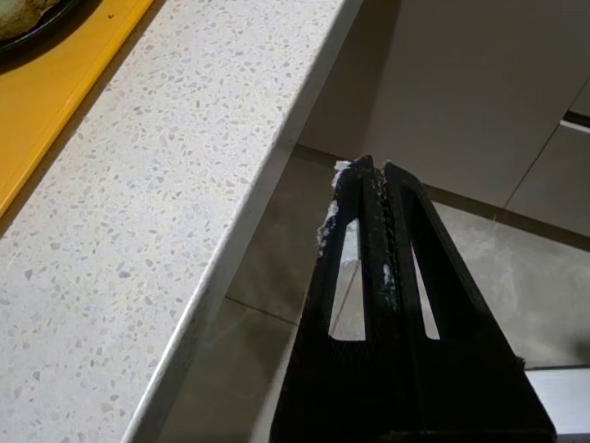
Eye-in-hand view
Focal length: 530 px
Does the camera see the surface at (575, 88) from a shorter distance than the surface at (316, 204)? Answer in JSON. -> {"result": true}
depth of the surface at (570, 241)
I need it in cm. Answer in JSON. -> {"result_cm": 111.7}
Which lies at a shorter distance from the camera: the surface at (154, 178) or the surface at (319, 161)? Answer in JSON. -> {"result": "surface at (154, 178)"}
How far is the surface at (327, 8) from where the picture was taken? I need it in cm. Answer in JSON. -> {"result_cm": 31.9}
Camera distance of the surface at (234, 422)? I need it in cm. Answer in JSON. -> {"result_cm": 104.2}
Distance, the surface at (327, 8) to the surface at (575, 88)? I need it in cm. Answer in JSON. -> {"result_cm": 51.1}
